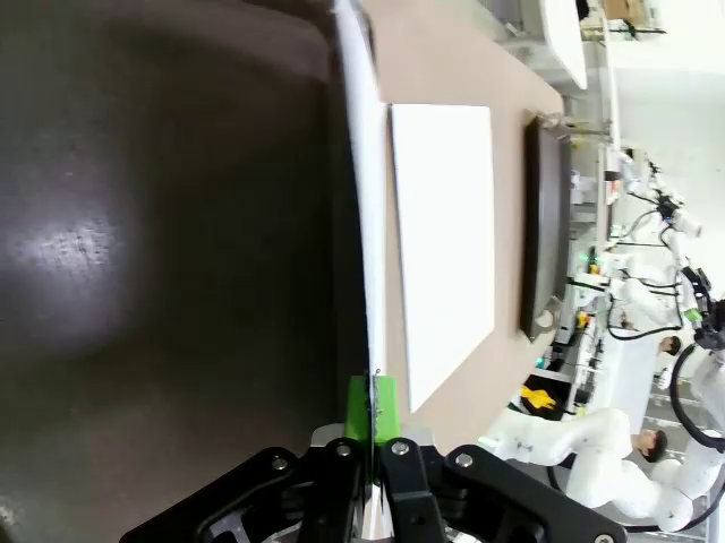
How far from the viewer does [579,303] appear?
7.614 ft

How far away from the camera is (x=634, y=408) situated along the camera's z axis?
7.355 ft

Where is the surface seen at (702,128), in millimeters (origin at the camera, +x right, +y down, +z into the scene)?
(4225, -2017, 3627)

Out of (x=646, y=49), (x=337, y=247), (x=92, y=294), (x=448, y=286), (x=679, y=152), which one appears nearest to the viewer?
(x=92, y=294)

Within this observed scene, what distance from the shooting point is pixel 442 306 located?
1.398 feet

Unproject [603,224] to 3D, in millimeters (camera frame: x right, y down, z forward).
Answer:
(1312, -354, 2013)

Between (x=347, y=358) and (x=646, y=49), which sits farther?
(x=646, y=49)

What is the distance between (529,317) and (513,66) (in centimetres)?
41.4

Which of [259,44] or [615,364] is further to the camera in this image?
[615,364]

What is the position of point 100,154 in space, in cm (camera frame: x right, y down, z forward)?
(-11.8, -5.9, 14.6)

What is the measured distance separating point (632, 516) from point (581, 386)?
5.833 ft

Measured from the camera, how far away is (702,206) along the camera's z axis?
3910 millimetres

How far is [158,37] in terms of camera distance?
15.2cm

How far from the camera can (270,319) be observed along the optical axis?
0.790 ft

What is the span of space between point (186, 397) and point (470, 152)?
0.383 metres

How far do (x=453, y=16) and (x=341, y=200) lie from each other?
0.286 metres

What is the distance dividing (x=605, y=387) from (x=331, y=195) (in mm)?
2696

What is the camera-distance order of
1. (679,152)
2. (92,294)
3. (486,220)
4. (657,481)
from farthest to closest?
(679,152) > (657,481) > (486,220) > (92,294)

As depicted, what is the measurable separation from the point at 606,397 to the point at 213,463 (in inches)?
108.05

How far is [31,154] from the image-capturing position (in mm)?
119

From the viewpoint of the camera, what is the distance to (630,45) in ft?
11.385

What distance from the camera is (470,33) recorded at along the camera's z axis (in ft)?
1.345

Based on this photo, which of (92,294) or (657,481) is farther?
(657,481)
